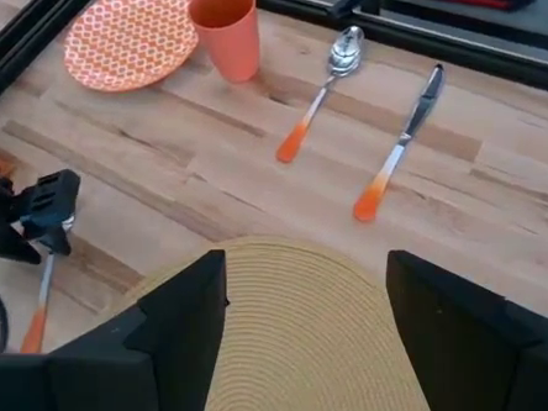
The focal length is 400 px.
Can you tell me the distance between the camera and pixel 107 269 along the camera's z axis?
0.450m

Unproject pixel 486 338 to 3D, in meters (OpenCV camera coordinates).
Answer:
(0.036, 0.022, 0.067)

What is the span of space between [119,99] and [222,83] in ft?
0.483

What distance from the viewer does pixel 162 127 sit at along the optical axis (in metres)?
0.523

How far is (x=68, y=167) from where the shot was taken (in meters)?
0.519

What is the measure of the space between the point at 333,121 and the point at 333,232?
5.61 inches

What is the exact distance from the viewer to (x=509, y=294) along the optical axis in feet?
1.243

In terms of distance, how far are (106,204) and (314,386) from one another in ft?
1.031

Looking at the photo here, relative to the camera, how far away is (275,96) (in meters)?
0.517

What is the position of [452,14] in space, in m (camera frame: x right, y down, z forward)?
(0.711, -0.763, 1.590)

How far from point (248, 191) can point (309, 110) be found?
0.422ft

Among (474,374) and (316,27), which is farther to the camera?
(316,27)

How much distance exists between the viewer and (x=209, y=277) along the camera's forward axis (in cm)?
8.7

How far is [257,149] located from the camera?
48.7 centimetres

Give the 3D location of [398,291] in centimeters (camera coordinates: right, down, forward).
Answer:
(3.1, 2.1, 10.0)

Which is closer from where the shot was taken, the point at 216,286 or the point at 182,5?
the point at 216,286

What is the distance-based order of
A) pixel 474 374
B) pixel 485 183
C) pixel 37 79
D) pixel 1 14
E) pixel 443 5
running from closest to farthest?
1. pixel 474 374
2. pixel 485 183
3. pixel 37 79
4. pixel 1 14
5. pixel 443 5

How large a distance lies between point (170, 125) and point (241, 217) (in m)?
0.168

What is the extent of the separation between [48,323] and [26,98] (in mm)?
343

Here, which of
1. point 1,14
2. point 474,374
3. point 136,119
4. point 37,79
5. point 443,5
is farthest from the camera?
point 443,5

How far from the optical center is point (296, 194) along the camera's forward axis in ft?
1.493

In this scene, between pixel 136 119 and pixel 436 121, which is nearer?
pixel 436 121

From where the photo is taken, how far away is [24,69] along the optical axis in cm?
61.0
